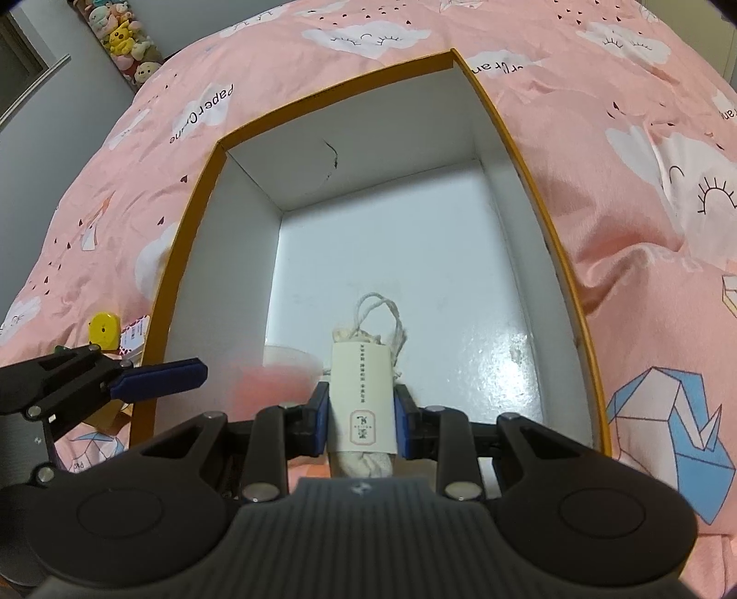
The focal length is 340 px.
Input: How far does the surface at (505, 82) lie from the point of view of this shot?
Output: 37.7 cm
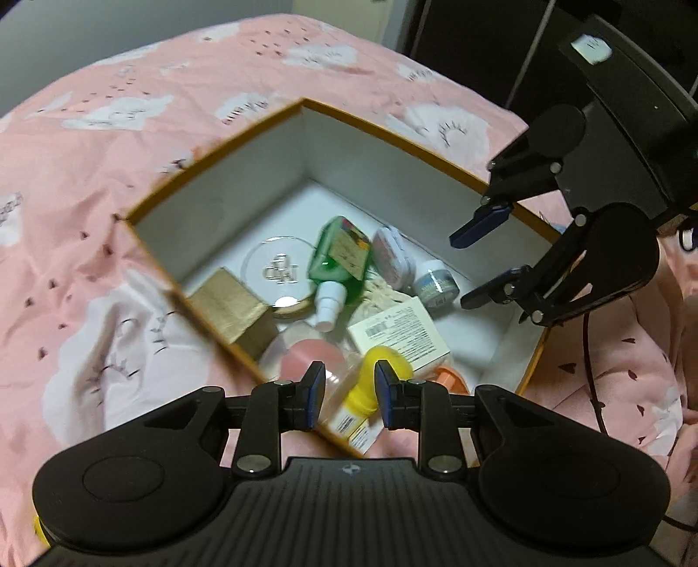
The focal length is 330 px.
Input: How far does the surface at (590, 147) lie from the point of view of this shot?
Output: 13.7 cm
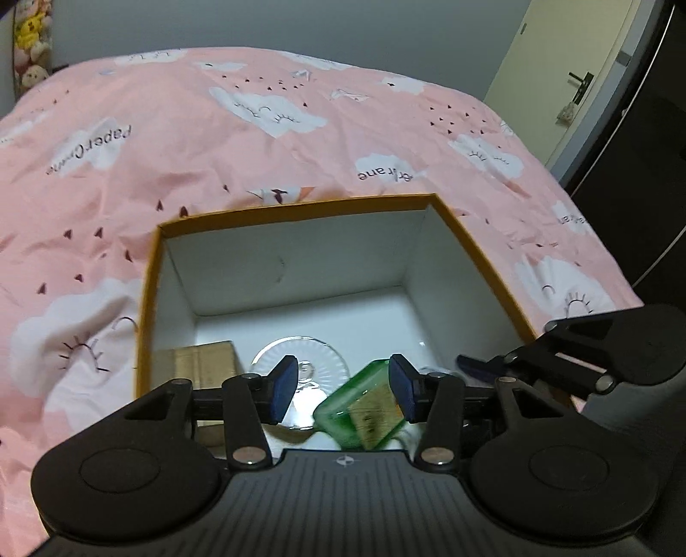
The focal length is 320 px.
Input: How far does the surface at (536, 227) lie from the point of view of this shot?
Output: 54.9 cm
